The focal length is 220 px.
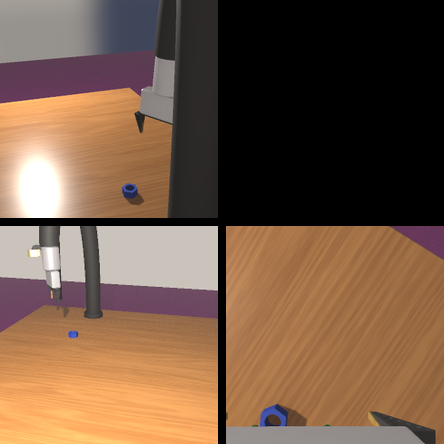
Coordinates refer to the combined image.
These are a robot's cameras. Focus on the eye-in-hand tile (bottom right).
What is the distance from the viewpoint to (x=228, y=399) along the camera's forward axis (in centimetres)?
28.0

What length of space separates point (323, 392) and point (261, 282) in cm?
16.6

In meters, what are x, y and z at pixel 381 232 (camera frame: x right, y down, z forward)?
(0.057, -0.129, 0.289)

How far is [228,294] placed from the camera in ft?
0.913

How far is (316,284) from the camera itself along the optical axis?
285mm

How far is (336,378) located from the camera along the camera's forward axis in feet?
0.946

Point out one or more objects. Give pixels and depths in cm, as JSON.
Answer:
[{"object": "nut", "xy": [273, 410], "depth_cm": 26.7}]

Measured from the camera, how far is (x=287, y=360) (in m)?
0.284

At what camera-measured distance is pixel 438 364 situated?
0.296 meters

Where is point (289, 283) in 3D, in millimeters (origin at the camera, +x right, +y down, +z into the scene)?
(-60, -67, 283)

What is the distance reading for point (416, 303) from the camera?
29.3cm

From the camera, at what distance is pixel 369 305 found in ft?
0.950
